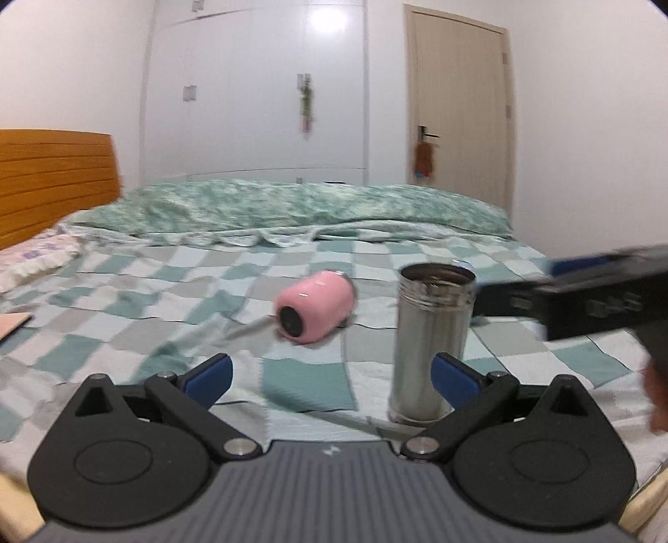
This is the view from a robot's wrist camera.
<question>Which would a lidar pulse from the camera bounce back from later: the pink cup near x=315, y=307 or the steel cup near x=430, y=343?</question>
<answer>the pink cup</answer>
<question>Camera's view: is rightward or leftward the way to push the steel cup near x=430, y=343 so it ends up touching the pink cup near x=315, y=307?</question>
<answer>leftward</answer>
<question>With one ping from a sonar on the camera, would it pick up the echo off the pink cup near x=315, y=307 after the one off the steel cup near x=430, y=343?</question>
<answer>yes</answer>
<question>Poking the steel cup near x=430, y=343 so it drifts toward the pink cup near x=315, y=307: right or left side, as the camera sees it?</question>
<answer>right</answer>
